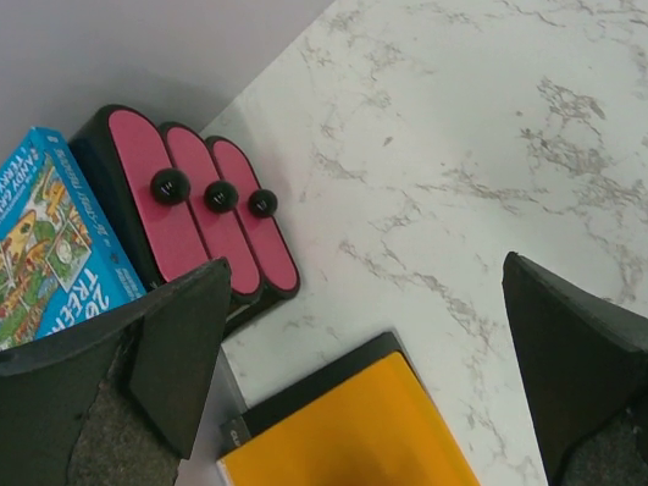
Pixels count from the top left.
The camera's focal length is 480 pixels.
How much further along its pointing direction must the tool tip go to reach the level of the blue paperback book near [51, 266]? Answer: Roughly 107 mm ahead of the tips.
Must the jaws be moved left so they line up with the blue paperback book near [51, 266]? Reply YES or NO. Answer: YES.
